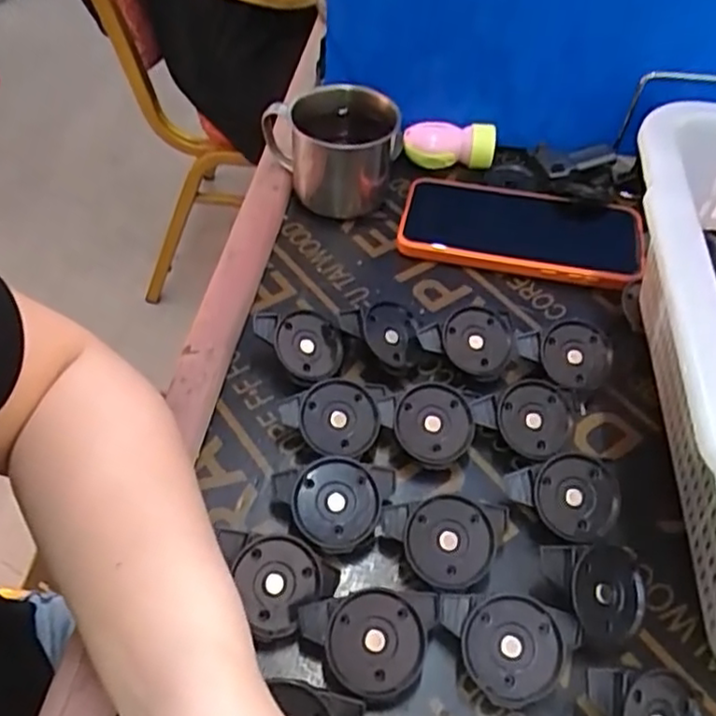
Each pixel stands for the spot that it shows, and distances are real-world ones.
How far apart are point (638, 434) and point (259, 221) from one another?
278 mm

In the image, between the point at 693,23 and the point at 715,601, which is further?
the point at 693,23

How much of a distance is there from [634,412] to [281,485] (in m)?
0.209

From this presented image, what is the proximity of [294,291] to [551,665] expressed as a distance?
0.855ft

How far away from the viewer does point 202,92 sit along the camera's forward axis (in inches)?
40.08

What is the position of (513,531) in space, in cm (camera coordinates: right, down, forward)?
(7.8, 8.7, 33.8)

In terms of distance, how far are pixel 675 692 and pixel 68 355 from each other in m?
0.309

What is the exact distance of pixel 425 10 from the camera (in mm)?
408

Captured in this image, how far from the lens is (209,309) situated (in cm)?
42.1

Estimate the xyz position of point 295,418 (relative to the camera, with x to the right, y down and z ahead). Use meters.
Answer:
(-0.033, 0.032, 0.355)

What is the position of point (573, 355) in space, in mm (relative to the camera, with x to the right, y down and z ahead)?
(125, -1, 394)

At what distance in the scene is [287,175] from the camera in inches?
19.18

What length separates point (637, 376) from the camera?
41.3 cm

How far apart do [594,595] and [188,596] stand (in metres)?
0.185

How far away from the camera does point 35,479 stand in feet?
0.952

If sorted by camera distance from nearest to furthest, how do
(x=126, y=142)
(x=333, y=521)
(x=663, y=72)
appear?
(x=333, y=521) < (x=663, y=72) < (x=126, y=142)

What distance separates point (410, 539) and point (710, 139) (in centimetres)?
27.0

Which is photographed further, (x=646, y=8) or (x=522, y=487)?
(x=646, y=8)

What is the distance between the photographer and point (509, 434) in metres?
0.360

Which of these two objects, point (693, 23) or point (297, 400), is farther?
point (693, 23)

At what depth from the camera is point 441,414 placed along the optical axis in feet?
1.172

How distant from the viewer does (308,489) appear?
12.78 inches

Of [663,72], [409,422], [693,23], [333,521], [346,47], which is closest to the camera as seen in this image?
[333,521]
